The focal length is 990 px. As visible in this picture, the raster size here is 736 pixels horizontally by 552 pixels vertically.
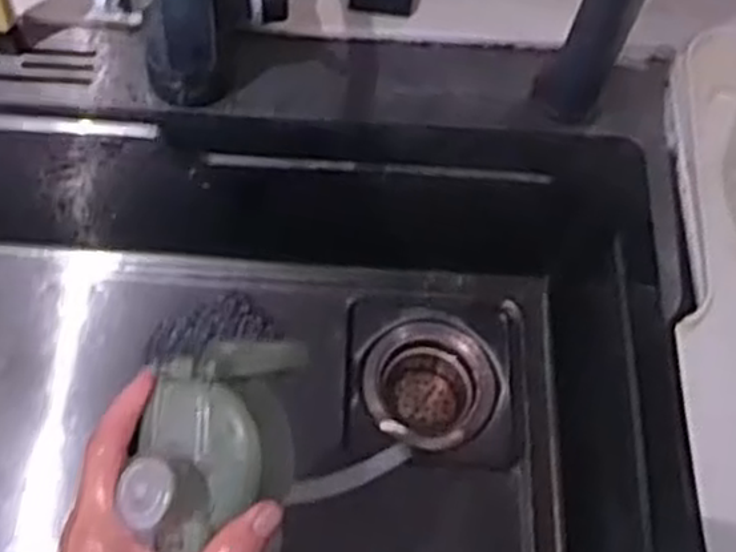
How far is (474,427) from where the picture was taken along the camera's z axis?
828 millimetres

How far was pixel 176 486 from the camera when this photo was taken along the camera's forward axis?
39.6 centimetres

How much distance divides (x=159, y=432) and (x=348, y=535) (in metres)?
0.38

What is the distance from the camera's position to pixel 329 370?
2.661ft

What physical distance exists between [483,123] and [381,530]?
31.6 centimetres

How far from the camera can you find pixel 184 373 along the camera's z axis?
1.335 ft

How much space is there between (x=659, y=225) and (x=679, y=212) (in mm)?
15

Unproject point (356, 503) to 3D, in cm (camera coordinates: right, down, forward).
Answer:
(-1.3, 17.2, 76.9)

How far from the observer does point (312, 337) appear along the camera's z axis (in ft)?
2.67

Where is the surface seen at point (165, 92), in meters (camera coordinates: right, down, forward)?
(-0.141, -0.128, 0.665)

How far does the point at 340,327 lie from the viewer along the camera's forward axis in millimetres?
827

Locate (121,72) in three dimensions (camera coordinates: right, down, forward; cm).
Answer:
(-17.3, -14.3, 66.7)

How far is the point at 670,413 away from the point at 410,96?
0.26 m

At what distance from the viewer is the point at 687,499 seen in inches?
23.13

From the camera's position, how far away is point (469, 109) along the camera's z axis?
26.88 inches

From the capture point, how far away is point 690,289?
63.3 cm

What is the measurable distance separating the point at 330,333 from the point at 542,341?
17.4cm

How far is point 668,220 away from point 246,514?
38.7 centimetres
